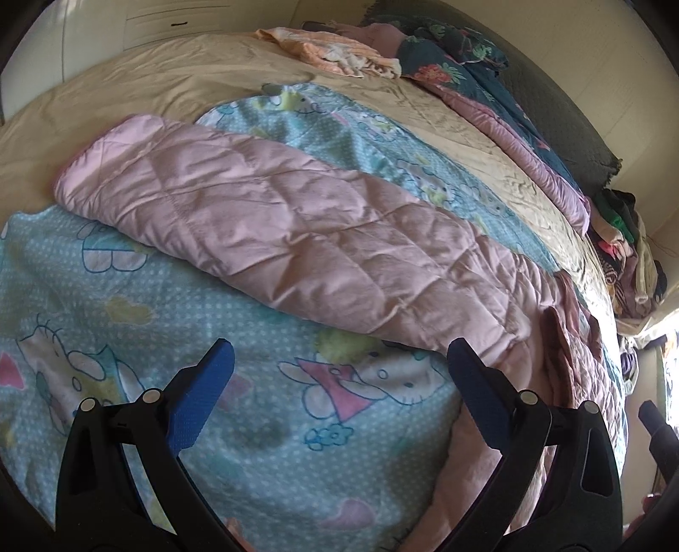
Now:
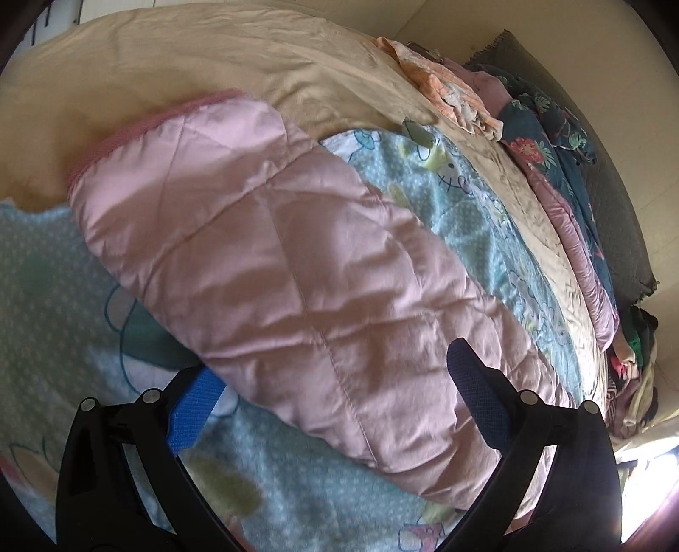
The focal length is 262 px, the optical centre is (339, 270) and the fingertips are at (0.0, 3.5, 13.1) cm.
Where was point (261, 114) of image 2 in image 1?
[147, 121]
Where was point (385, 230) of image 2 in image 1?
[224, 147]
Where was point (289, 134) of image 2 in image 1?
[166, 125]
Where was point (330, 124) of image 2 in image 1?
[199, 110]
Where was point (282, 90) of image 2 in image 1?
[165, 103]
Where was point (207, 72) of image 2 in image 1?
[116, 112]
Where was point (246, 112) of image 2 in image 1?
[137, 123]
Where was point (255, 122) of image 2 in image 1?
[143, 126]
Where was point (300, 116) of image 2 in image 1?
[178, 114]
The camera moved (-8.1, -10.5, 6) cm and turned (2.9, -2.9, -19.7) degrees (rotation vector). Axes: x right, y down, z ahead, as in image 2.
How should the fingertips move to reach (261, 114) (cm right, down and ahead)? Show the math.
Match in image 1: (147, 121)
Lens distortion: too large to triangulate
Estimated depth ≈ 14.9 cm
Right of the camera ≈ -5.2 cm
Down from the camera ≈ -10.5 cm
From the fingertips = (right, down, depth) - fingertips = (-5.2, -10.5, 14.9) - (0.0, 3.5, 13.1) = (-5.2, -14.0, 1.8) cm
Would closing now pinch that exact spot? no
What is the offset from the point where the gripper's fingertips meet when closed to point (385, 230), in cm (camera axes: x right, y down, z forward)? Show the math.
Match in image 1: (224, 147)
Lens distortion: too large to triangulate
Estimated depth ≈ 15.1 cm
Right of the camera = (x - centre x) * depth / focal length = (385 - 339) * 15.1 / 262 = 2.7 cm
Down from the camera = (y - centre y) * depth / focal length = (230 - 270) * 15.1 / 262 = -2.3 cm
From the fingertips = (right, down, depth) - fingertips = (2.7, -2.3, 15.1) - (0.0, 3.5, 13.1) = (2.7, -5.8, 2.0) cm
Would closing now pinch that exact spot? no
